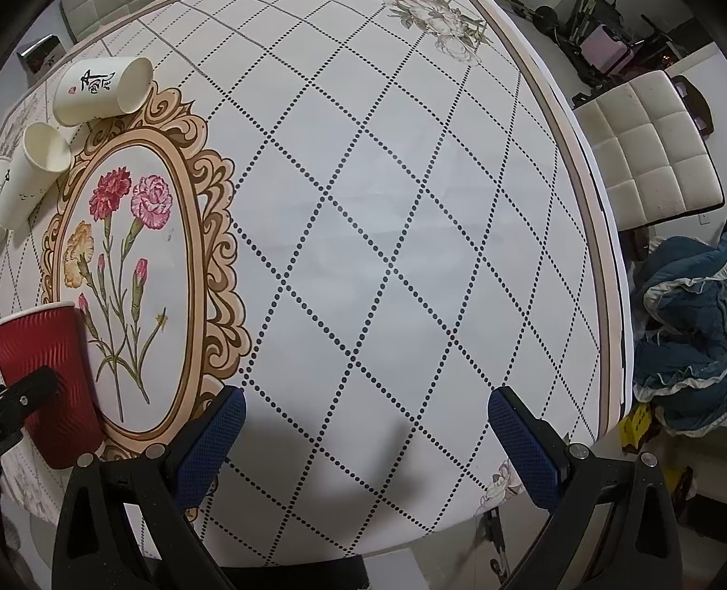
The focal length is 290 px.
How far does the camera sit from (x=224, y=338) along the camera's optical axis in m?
0.165

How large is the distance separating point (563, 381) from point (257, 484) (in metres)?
0.260

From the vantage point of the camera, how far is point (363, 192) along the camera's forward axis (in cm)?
18.6

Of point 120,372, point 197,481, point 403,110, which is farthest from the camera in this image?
point 403,110

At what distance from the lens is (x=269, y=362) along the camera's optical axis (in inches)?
6.64

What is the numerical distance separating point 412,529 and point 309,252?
22.5 cm

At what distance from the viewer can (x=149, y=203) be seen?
161mm

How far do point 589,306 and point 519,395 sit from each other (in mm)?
116

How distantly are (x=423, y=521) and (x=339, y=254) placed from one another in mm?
215

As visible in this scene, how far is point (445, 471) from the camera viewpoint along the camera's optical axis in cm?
18.2

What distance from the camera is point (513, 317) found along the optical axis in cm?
19.8

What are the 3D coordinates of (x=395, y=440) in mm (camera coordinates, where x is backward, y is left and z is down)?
(-178, -21, 97)

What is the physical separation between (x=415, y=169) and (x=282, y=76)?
0.137 metres

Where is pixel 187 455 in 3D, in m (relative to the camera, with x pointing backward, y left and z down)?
(-0.063, 0.051, 0.046)

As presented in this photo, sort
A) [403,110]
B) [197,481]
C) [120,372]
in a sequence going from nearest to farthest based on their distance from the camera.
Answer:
1. [197,481]
2. [120,372]
3. [403,110]

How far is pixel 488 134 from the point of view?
0.208 m

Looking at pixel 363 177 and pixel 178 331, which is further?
pixel 363 177

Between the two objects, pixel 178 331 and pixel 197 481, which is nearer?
pixel 197 481

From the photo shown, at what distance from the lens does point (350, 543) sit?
16.6cm

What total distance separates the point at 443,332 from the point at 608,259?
21.4cm

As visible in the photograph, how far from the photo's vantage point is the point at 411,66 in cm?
20.2

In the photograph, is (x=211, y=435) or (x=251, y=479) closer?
(x=211, y=435)

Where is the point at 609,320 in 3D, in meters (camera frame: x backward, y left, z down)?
(-0.218, -0.251, 0.023)
